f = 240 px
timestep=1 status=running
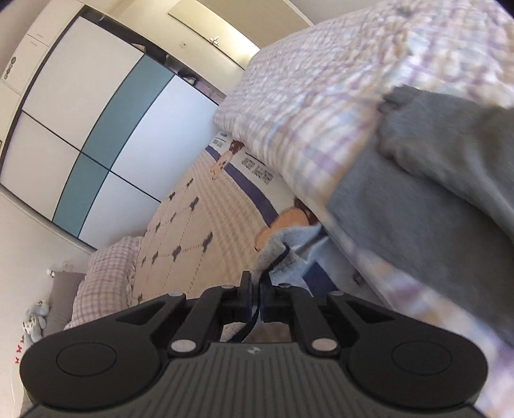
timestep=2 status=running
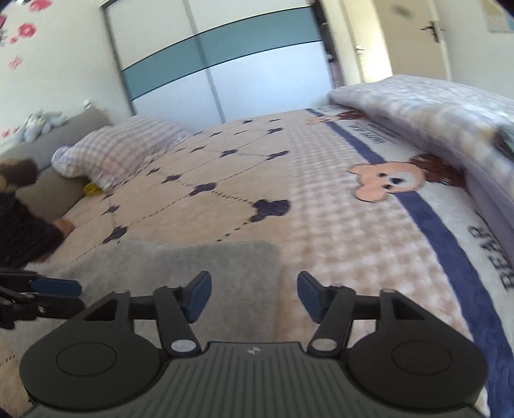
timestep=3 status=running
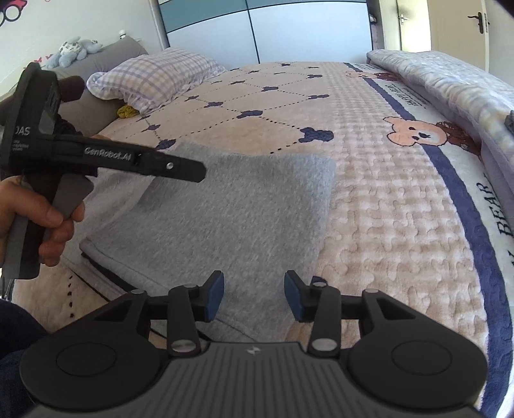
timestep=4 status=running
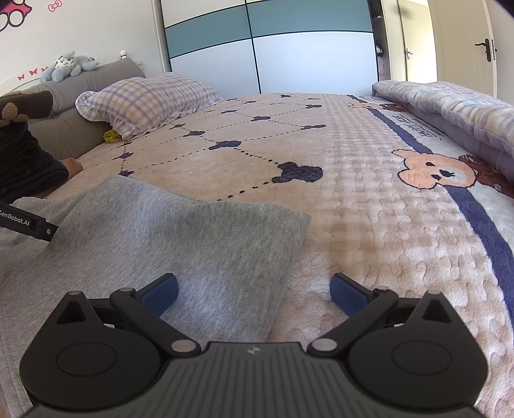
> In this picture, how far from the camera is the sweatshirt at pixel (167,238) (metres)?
0.183 metres.
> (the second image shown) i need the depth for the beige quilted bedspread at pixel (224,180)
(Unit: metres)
0.513 metres.
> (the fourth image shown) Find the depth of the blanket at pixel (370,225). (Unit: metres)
0.179 metres.
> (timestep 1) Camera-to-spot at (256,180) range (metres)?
0.620 metres.
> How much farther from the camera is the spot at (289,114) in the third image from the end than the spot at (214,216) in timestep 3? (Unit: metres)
0.883 metres.
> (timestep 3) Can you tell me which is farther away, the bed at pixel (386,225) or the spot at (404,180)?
The spot at (404,180).
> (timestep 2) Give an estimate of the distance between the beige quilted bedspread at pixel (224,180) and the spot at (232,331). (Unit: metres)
0.385 metres.
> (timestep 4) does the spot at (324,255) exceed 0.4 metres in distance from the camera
No.
